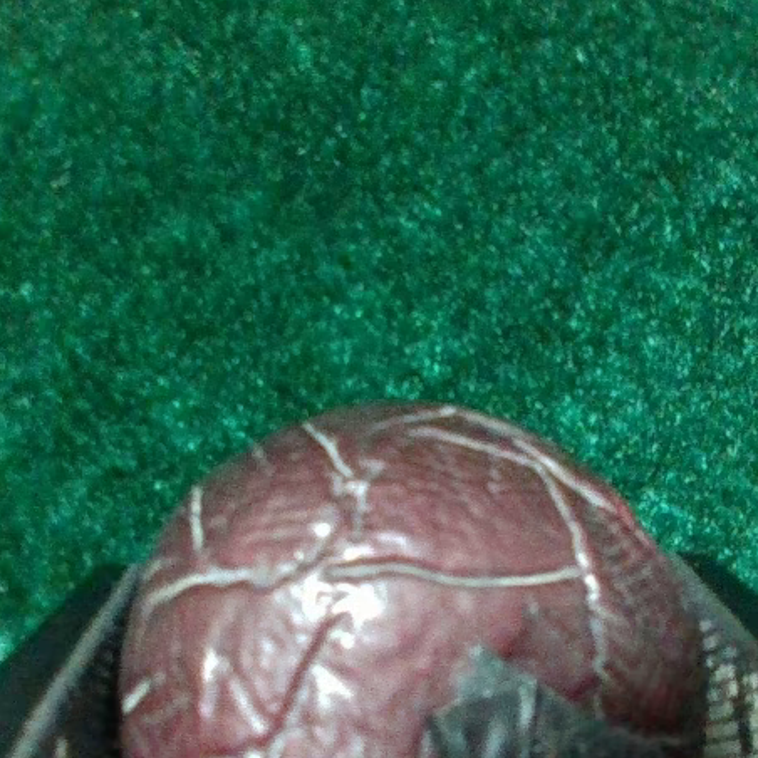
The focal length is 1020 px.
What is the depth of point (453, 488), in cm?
8.7
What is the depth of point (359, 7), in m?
0.130
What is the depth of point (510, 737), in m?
0.078
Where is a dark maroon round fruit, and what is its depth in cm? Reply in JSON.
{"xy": [324, 582], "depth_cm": 8.2}
